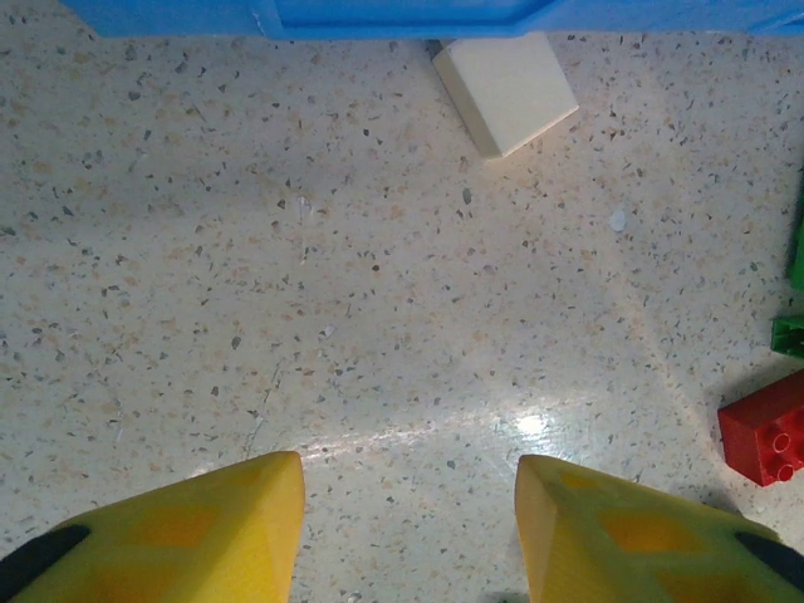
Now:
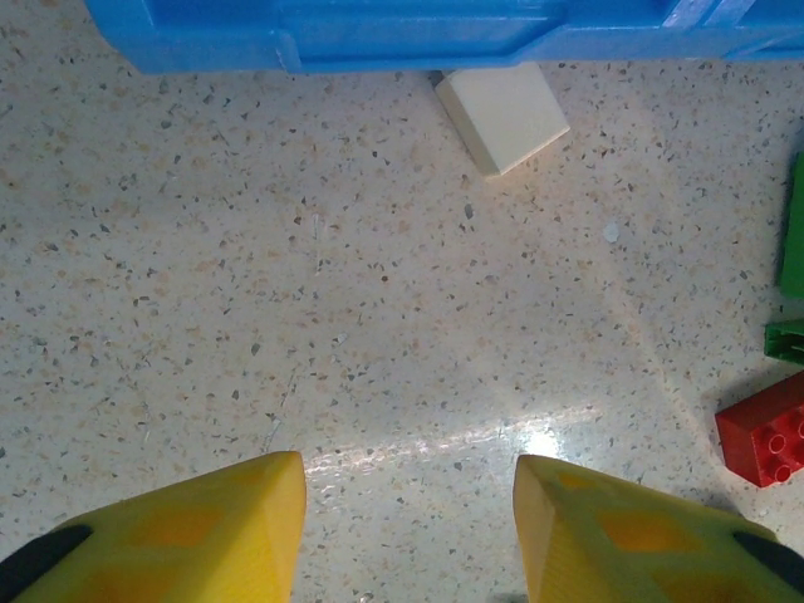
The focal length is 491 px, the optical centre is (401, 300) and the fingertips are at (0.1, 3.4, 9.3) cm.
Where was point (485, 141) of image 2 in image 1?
[486, 120]
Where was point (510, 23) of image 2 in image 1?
out of view
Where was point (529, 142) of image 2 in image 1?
[534, 122]
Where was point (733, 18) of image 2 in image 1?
out of view
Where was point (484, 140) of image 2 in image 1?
[485, 118]
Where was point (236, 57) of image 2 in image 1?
[207, 18]
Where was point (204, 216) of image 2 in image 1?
[178, 199]
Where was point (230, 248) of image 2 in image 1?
[208, 233]
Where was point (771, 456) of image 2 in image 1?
[775, 455]
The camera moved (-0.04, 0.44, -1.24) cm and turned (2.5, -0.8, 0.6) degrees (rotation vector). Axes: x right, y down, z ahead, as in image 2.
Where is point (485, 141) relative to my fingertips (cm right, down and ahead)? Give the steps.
In image 1: (486, 120)
Lens distortion: small
Without the rotation = (486, 120) rotated by (-2.5, 0.8, -0.6) degrees = (490, 143)
Shift in x = 490 - 485 = 5 px, too small to triangulate
Depth by eye ≈ 16.9 cm
Right of the camera = (x - centre x) * depth / focal length = (485 - 401) * 16.9 / 491 = 2.9 cm
Down from the camera = (y - centre y) * depth / focal length = (141 - 300) * 16.9 / 491 = -5.5 cm
Offset = (right, down, depth) - fingertips = (2.9, -5.5, 16.9) - (0.1, 3.4, 9.3) = (2.8, -8.9, 7.6) cm
Between the fingers? no
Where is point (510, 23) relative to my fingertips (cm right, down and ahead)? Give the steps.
In image 1: out of view, so can't triangulate
Depth by eye ≈ 12.7 cm
Right of the camera = (x - centre x) * depth / focal length = (510 - 401) * 12.7 / 491 = 2.8 cm
Down from the camera = (y - centre y) * depth / focal length = (23 - 300) * 12.7 / 491 = -7.2 cm
Offset = (right, down, depth) - fingertips = (2.8, -7.2, 12.7) - (0.1, 3.4, 9.3) = (2.7, -10.6, 3.4) cm
Between the fingers? no
